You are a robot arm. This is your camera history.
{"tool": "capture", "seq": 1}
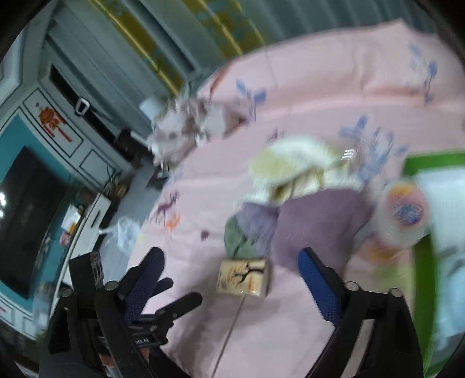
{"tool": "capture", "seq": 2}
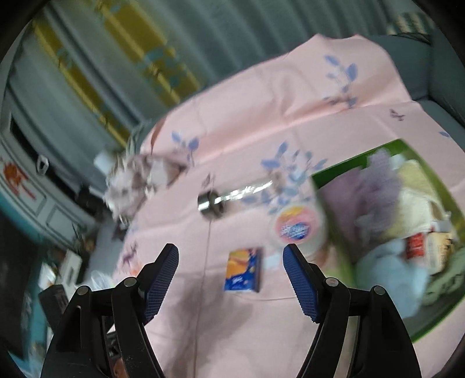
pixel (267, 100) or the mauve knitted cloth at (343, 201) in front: The mauve knitted cloth at (343, 201).
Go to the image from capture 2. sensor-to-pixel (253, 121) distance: 0.524 m.
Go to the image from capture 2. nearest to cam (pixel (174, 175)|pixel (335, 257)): Pixel (335, 257).
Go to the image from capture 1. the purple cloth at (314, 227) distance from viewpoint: 0.195 m.
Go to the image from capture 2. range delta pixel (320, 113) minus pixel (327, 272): 0.228 m.
